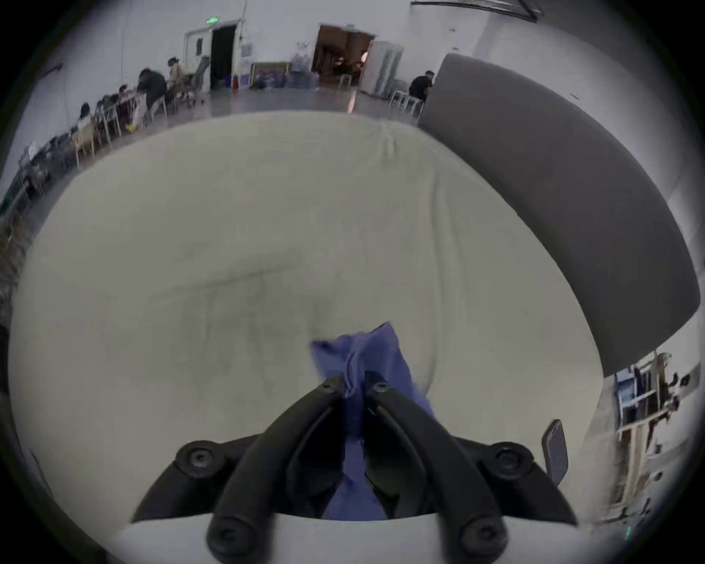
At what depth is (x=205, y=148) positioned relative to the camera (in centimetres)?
41.7

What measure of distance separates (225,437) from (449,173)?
83.0 centimetres

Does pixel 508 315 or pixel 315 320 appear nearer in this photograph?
pixel 315 320

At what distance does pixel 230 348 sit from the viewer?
20.1 cm

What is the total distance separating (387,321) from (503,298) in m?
0.256

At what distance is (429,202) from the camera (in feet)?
1.452

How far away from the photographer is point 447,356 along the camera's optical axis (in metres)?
0.252

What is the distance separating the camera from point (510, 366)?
0.261 meters

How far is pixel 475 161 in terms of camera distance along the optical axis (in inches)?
27.20

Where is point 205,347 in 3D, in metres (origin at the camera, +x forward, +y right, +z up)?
(0.193, -0.168, -0.074)

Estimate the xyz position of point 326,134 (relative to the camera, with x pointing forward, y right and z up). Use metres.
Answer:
(0.562, -0.083, 0.477)

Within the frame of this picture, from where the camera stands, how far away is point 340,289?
27.2 centimetres

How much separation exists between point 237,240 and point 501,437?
1.601 feet

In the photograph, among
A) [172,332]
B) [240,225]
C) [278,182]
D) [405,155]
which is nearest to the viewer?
[172,332]

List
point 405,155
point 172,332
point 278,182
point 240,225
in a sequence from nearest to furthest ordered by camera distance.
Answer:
1. point 172,332
2. point 240,225
3. point 278,182
4. point 405,155

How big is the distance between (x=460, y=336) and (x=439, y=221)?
251 millimetres

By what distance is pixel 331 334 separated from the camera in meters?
0.238

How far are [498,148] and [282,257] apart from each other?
0.870m

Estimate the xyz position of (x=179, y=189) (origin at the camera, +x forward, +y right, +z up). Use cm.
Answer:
(31.3, -36.6, 19.8)

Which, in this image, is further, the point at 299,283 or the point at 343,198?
the point at 343,198

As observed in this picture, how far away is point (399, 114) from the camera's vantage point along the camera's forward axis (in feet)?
11.286

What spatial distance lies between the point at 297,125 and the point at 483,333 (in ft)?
2.634

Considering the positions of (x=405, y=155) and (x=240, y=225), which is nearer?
(x=240, y=225)
